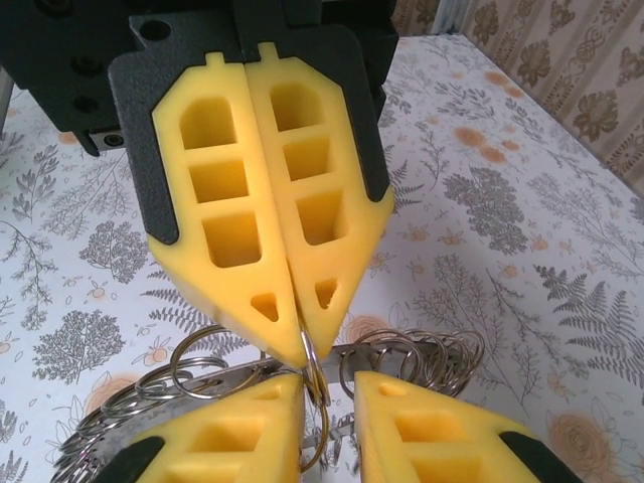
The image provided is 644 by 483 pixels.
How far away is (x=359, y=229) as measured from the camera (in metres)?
0.083

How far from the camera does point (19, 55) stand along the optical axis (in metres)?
0.086

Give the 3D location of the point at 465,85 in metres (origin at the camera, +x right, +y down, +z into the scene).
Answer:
(0.216, -0.240, 0.601)

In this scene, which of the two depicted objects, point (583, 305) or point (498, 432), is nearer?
point (498, 432)

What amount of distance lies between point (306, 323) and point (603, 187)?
539 mm

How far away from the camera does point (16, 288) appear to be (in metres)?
0.322

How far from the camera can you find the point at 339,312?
0.267 ft

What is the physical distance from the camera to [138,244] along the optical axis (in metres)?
0.361

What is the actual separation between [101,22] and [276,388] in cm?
8.7

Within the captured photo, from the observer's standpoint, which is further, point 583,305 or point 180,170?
point 583,305

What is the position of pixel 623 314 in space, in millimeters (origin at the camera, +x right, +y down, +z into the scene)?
(282, 69, 367)

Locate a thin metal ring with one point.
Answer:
(314,375)

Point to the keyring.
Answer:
[408, 350]

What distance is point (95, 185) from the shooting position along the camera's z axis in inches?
15.74

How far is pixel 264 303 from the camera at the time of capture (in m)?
0.080

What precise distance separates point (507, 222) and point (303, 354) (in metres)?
0.405

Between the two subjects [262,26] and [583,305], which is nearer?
[262,26]

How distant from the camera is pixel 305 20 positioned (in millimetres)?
85

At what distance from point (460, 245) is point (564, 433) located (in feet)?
0.596
